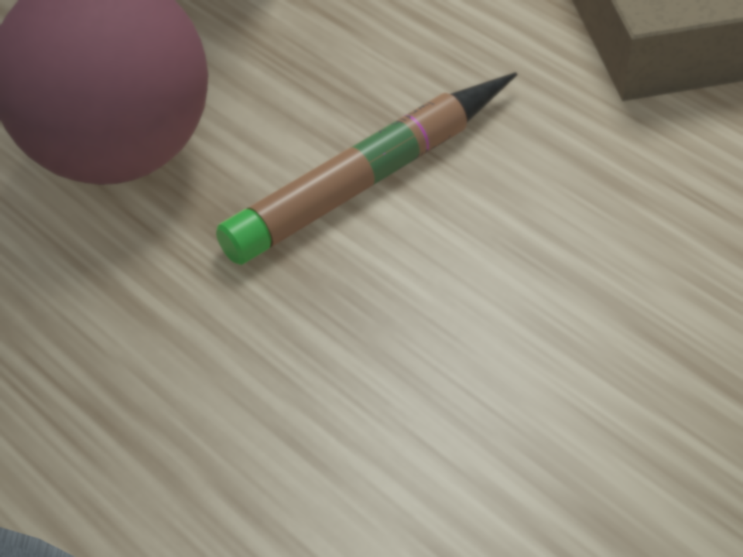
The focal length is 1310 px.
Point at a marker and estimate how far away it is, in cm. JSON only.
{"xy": [352, 171], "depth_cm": 34.7}
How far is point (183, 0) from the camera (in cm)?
41.3
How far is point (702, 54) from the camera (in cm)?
36.9
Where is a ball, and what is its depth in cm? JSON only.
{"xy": [101, 85], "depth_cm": 32.0}
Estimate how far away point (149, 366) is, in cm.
32.1
